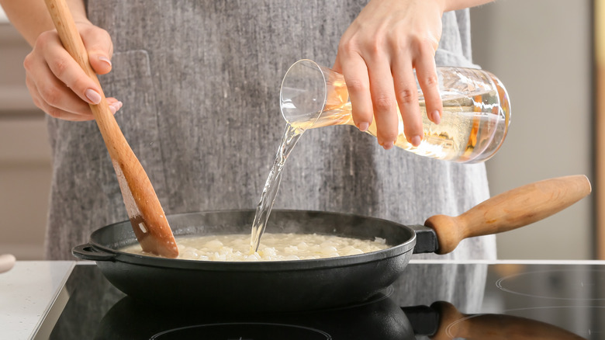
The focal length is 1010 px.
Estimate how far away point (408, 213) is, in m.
1.210
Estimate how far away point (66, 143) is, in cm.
121.1
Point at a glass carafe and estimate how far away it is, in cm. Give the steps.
Pixel: (440, 141)
Endpoints: (280, 93), (509, 121)
Size in the image = sqrt((509 - 280)**2 + (121 - 93)**2) = 231 px
Actual size ~ 21.6 cm
Depth = focal length * actual size / size in the image = 1010 * 21.6 / 231 = 94.4 cm
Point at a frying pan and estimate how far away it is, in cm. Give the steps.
Pixel: (309, 272)
Endpoints: (111, 280), (588, 191)
Size in the image = sqrt((588 - 111)**2 + (280 - 191)**2) = 485 px
Actual size ~ 39.6 cm
Depth = focal length * actual size / size in the image = 1010 * 39.6 / 485 = 82.5 cm
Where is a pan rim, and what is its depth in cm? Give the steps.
Pixel: (254, 265)
Endpoints: (94, 248), (413, 248)
Size in the image = 413 - 94 = 319 px
Actual size ~ 24.8 cm
Depth = focal length * actual size / size in the image = 1010 * 24.8 / 319 = 78.5 cm
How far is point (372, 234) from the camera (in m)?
0.997
